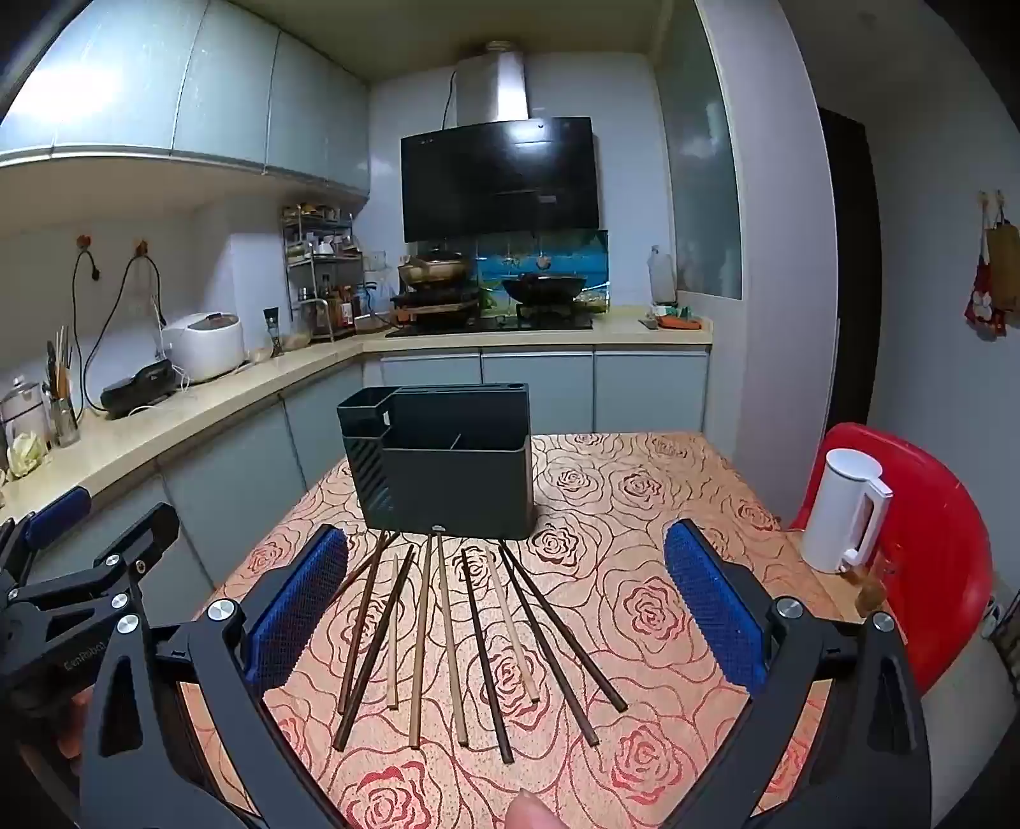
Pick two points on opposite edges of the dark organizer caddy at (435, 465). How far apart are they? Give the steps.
Real size ~ 16.0 cm
Opposite edges: (434, 386), (437, 525)
Size in the image = sqrt((437 - 434)**2 + (525 - 386)**2) = 139 px
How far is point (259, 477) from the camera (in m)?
0.829
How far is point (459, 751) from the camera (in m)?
0.196
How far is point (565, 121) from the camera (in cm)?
129.1
